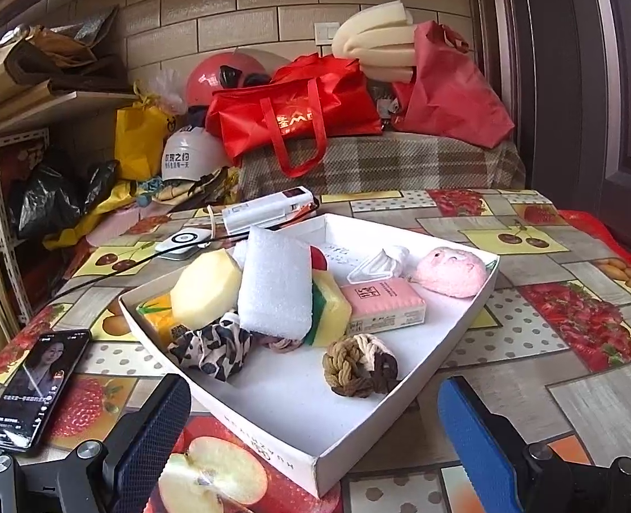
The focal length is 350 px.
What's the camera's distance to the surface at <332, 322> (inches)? 9.9
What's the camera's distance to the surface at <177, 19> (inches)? 36.1
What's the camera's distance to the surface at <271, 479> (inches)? 6.4
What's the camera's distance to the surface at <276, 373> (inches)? 9.5
